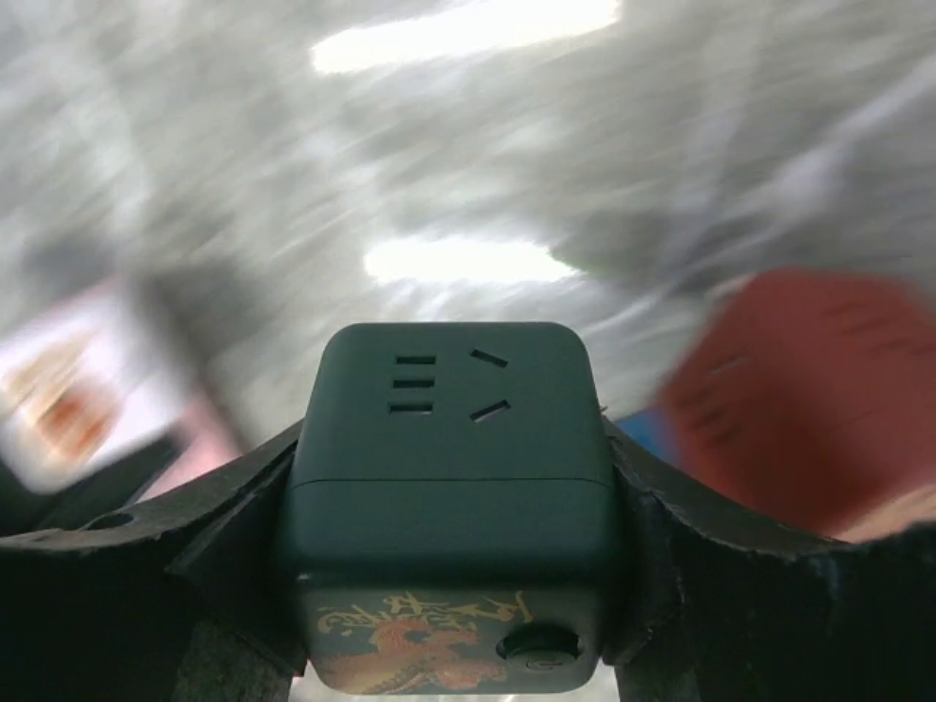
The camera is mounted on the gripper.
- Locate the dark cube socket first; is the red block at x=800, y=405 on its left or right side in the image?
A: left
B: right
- B
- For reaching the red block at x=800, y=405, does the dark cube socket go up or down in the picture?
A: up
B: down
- A
